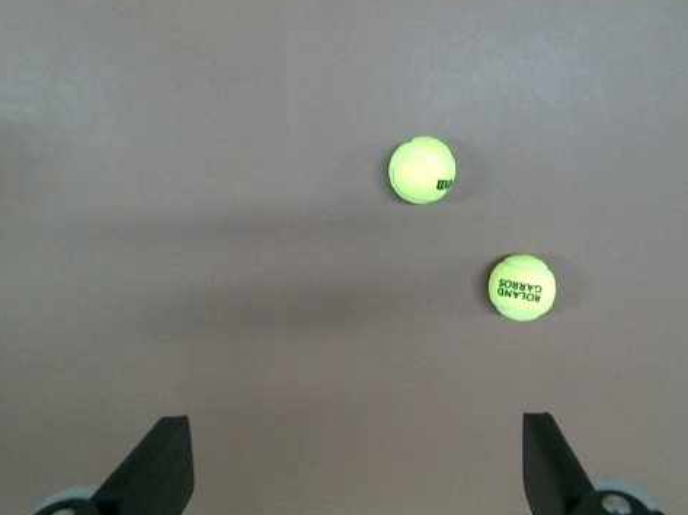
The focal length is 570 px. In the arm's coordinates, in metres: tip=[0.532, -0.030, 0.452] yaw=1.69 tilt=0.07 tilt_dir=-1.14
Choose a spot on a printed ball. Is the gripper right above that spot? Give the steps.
Printed ball: at (522, 290)
Spot straight below the gripper: (407, 216)
Offset right in the image: about 0.117 m
Offset up in the image: about -0.067 m
Image right, in the arm's axes = (cos(yaw), sin(yaw)) = (cos(1.69), sin(1.69)) = (-0.119, 0.993)
Image up, in the arm's axes = (-sin(yaw), cos(yaw)) = (-0.993, -0.119)
Move = offset right * image right + offset up * image up = 0.117 * (-0.119, 0.993) + (-0.067) * (-0.993, -0.119) = (0.053, 0.124) m
Target = tip + move = (0.532, -0.030) + (0.053, 0.124) = (0.585, 0.094) m
Distance to move = sqrt(0.053^2 + 0.124^2) = 0.135 m
Lined up (within 0.02 m)? 0.135 >= 0.02, so no
